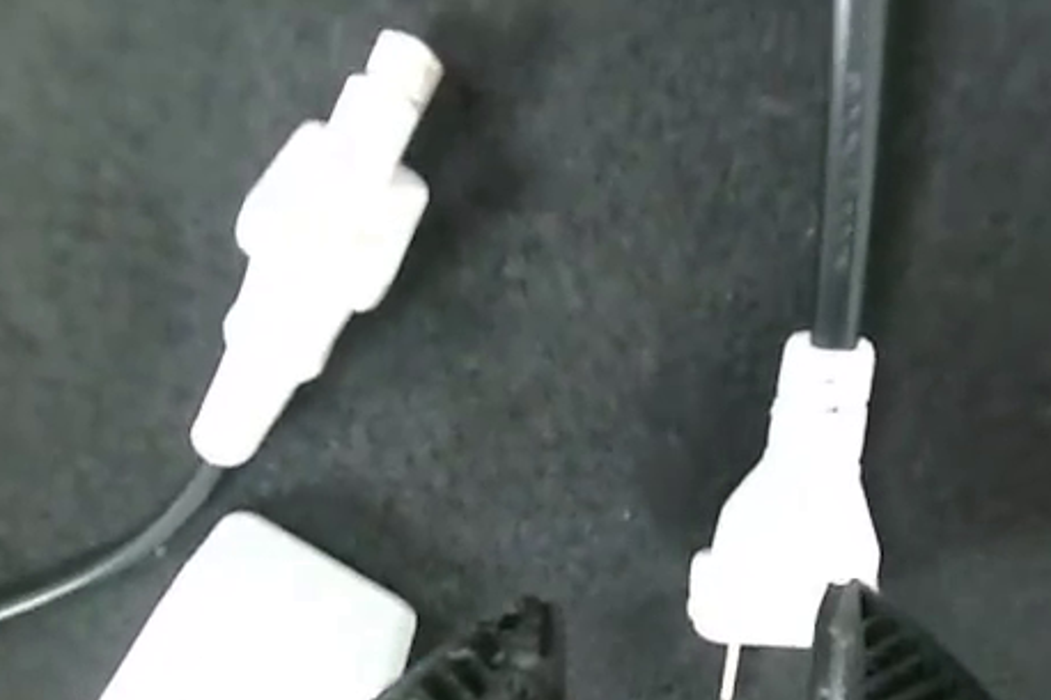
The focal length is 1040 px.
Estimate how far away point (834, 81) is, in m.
0.105
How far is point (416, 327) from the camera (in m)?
0.122
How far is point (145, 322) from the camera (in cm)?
12.3
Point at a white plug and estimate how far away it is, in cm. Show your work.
Location: (795, 529)
Edges: (733, 495), (880, 559)
Size in the image = √((880 − 733)² + (559 − 495)²) = 160 px
Physical size ≈ 2.0 cm
Depth = focal length × physical size / size in the image = 1040 × 2.0 / 160 = 13.0 cm
